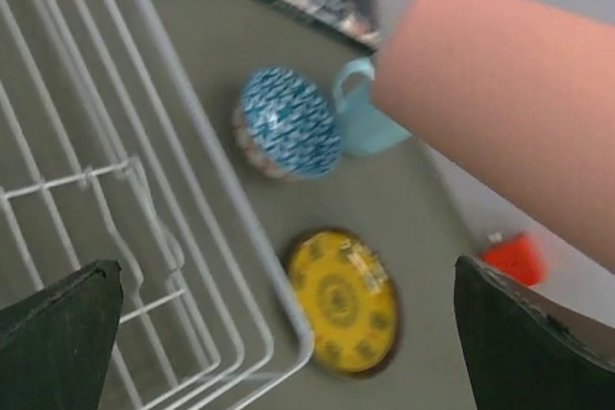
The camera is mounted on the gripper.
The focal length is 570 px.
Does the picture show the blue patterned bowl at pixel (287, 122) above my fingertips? Yes.
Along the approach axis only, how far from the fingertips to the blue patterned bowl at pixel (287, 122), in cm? Looks like 33.5 cm.
